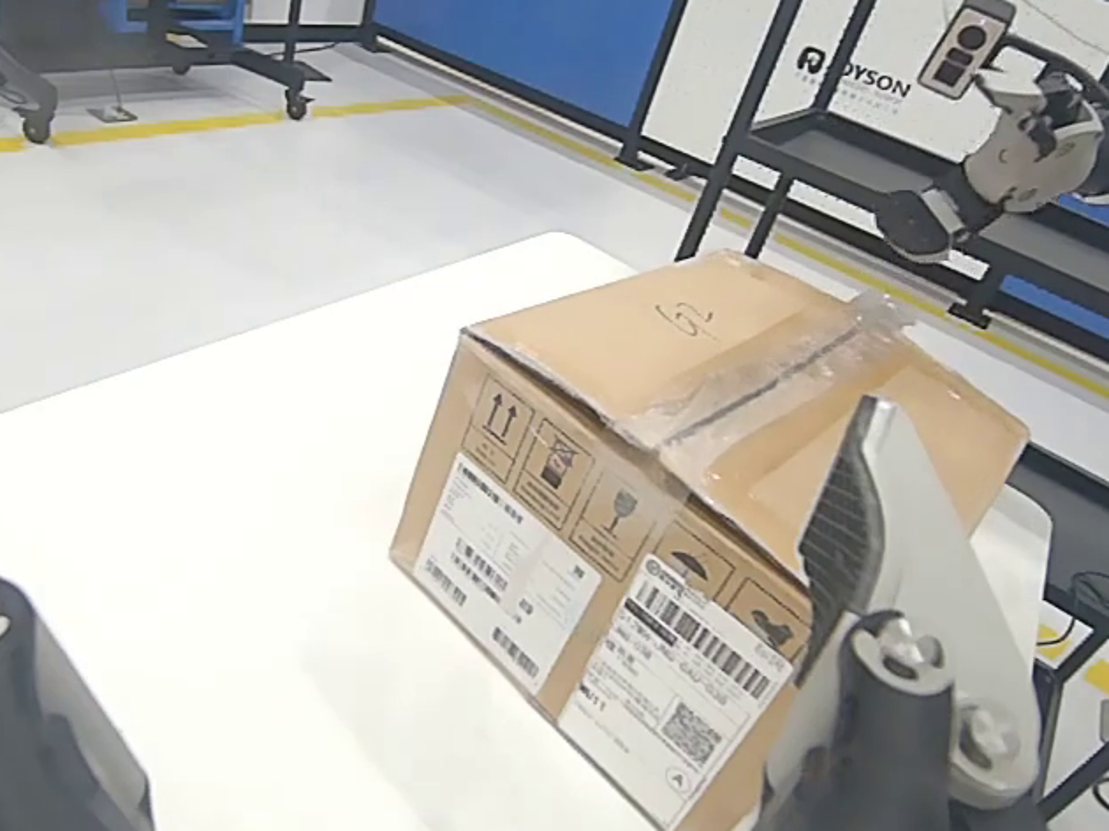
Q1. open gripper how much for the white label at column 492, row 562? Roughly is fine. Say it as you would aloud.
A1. Ninety-eight millimetres

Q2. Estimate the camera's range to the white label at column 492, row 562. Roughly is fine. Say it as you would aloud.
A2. Four hundred fifty-one millimetres

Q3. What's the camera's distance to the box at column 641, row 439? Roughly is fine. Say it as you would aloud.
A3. Three hundred seventy-four millimetres

